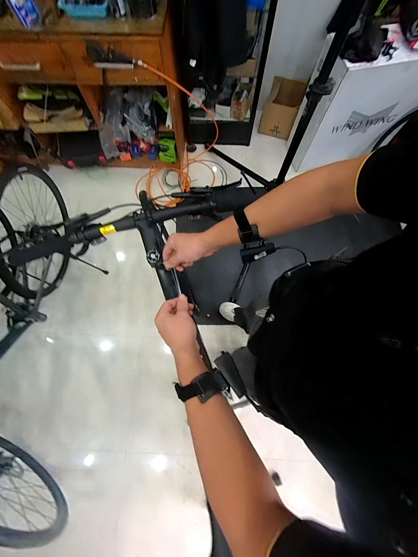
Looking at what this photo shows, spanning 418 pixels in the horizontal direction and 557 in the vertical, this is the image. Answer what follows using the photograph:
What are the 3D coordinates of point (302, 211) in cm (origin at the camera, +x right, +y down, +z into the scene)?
(14.8, -10.6, 35.6)

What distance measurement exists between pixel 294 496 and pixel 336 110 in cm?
211.0

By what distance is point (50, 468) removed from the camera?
123.5 centimetres

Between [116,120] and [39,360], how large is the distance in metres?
1.560

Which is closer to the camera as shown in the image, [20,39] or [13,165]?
[20,39]

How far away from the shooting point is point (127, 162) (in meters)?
1.701

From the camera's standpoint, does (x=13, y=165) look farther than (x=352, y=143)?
Yes

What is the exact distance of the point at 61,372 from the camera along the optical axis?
1360 mm

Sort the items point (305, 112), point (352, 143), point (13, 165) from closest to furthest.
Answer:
1. point (305, 112)
2. point (352, 143)
3. point (13, 165)

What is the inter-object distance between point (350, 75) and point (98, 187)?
176.0 cm

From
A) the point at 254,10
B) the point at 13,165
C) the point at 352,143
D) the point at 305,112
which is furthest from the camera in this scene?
the point at 13,165

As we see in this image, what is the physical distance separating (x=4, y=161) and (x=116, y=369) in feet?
6.150

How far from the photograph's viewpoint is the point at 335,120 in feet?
4.609

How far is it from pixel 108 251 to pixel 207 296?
71.1 cm

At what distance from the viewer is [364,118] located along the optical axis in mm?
1430

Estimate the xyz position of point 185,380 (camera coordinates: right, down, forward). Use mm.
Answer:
(-37, 158, 348)

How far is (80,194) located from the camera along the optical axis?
177.8 cm

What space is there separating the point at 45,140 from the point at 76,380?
1698 millimetres

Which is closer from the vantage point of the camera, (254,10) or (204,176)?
(254,10)

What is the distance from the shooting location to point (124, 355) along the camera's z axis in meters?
1.356

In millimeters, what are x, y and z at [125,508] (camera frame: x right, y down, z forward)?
(-425, 1165, 1139)

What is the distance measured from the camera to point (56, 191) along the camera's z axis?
1.324 m

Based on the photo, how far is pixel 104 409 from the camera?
4.191 ft
